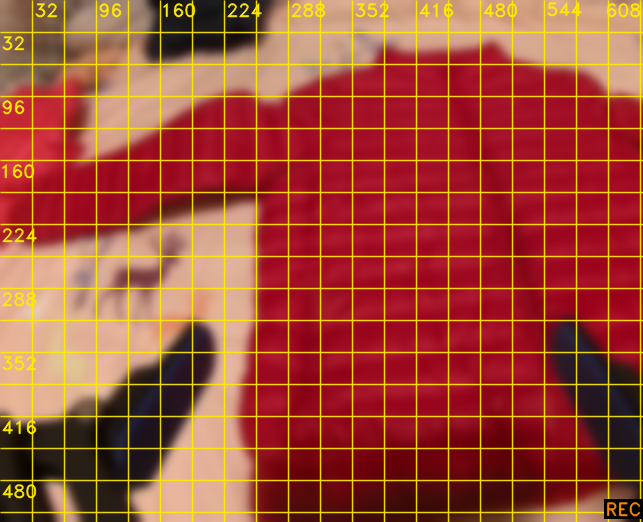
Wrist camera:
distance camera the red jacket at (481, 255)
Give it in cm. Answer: 29.5cm
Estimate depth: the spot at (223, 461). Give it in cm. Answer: 26.0cm
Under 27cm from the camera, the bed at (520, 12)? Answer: no
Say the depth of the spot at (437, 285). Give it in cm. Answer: 28.6cm
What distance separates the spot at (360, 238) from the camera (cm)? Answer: 33.3cm
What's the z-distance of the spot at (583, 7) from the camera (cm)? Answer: 54.3cm
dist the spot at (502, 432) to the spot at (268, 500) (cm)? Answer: 14.6cm
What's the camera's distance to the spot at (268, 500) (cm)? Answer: 21.4cm
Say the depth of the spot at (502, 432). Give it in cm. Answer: 20.8cm
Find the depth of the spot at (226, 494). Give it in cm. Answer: 24.3cm
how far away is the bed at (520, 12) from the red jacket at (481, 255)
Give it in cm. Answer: 58.5cm
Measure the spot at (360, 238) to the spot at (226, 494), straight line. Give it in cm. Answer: 22.9cm
